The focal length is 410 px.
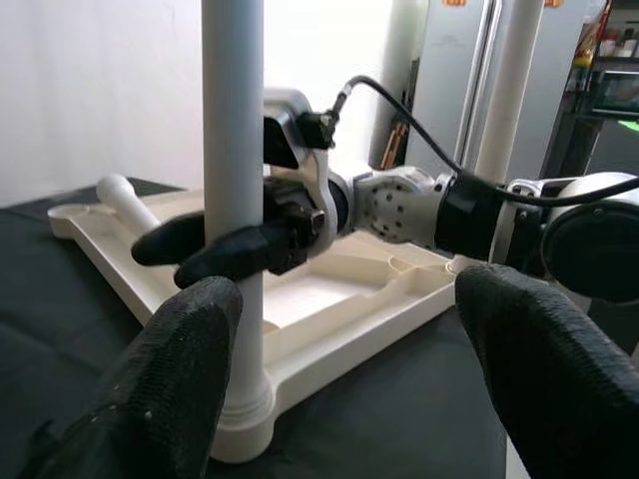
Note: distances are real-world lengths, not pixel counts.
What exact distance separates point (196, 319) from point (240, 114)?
15.3 cm

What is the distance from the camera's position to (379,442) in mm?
297

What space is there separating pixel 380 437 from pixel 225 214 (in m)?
0.20

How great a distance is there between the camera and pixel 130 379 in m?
0.06

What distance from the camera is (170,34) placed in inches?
32.92

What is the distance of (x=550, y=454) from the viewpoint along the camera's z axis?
0.07 meters

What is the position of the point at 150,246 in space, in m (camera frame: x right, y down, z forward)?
(-0.102, 0.004, 0.242)

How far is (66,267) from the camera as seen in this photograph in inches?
18.64

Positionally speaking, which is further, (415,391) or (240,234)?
(415,391)

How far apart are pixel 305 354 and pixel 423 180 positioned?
0.545ft

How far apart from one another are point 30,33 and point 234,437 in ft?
2.37

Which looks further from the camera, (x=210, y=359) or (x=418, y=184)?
(x=418, y=184)

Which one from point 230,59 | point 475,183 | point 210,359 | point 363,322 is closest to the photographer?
point 210,359

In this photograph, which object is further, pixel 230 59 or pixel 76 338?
pixel 76 338

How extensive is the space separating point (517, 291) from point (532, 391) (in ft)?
0.06

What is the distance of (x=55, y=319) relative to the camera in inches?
15.28

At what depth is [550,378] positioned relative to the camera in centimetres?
6.8

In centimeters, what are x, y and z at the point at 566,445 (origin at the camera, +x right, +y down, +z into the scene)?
(3.9, 3.3, 6.5)

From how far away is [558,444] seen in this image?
67mm

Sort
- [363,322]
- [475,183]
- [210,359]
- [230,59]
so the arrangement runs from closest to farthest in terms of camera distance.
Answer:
[210,359]
[230,59]
[475,183]
[363,322]

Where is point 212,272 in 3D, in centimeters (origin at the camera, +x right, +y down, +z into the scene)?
(-5.6, 1.7, 20.7)

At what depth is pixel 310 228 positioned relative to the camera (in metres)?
0.26

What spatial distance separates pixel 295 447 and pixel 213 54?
254 millimetres
